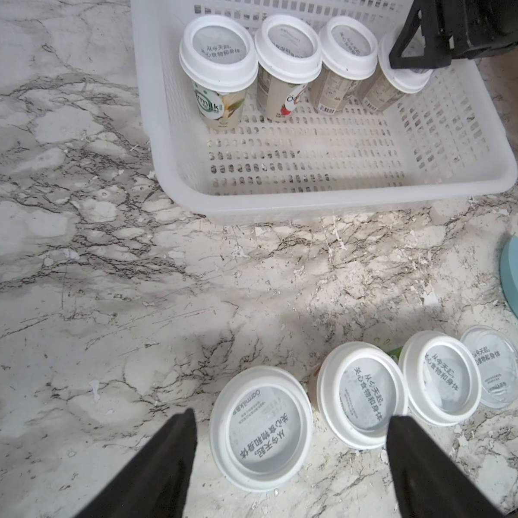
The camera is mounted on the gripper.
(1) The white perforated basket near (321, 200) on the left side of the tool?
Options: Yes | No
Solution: No
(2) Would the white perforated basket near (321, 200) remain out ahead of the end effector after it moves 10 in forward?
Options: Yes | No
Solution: No
